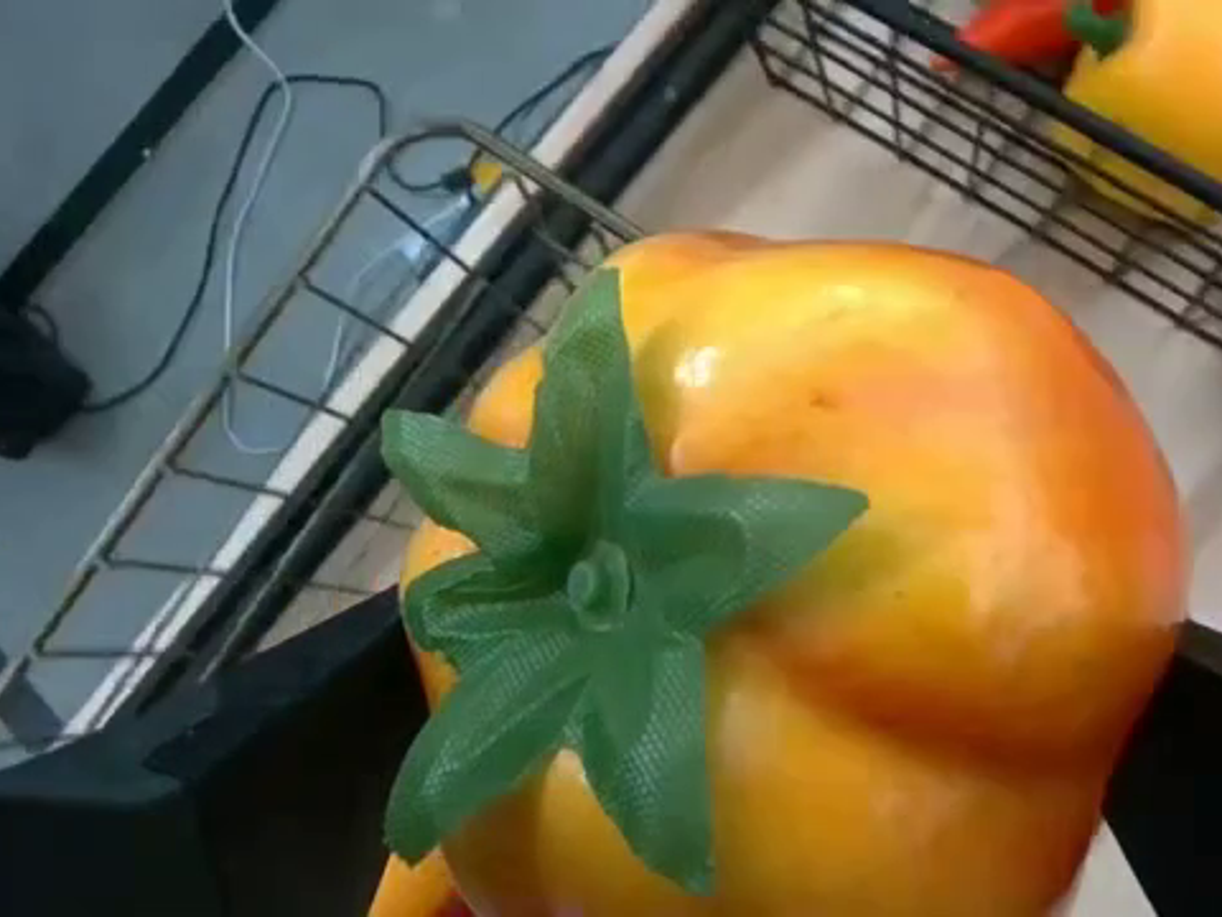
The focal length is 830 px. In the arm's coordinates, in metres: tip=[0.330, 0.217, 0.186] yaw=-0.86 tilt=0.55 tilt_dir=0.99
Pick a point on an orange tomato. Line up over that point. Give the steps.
Orange tomato: pixel (826, 566)
Going straight down, the gripper lands at: (748, 611)
Gap right in the image: about 0.010 m
Gap up in the image: about 0.004 m
Image right, in the arm's axes = (cos(yaw), sin(yaw)) = (cos(-0.86), sin(-0.86)) = (0.652, -0.758)
Image up, in the arm's axes = (-sin(yaw), cos(yaw)) = (0.758, 0.652)
Move = gap right * image right + gap up * image up = 0.010 * (0.652, -0.758) + 0.004 * (0.758, 0.652) = (0.010, -0.005) m
New position = tip + move = (0.330, 0.217) + (0.010, -0.005) = (0.340, 0.212) m
Length of the move = sqrt(0.010^2 + (-0.005)^2) = 0.011 m
Lined up before moving (within 0.02 m)? 0.011 < 0.02, so yes
